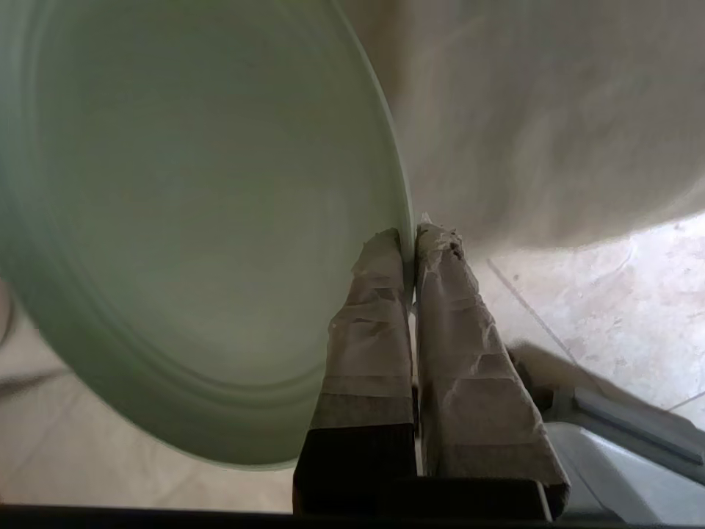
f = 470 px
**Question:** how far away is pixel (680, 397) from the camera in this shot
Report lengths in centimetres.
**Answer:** 59.4 centimetres

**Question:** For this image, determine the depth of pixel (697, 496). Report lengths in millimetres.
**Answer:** 390 millimetres

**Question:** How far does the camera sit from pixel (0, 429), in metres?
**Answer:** 1.401 metres

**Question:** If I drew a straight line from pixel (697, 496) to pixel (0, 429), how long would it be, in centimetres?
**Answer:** 169.1 centimetres

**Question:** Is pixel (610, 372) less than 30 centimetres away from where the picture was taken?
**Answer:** No

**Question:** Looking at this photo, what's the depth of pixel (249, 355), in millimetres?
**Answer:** 205 millimetres

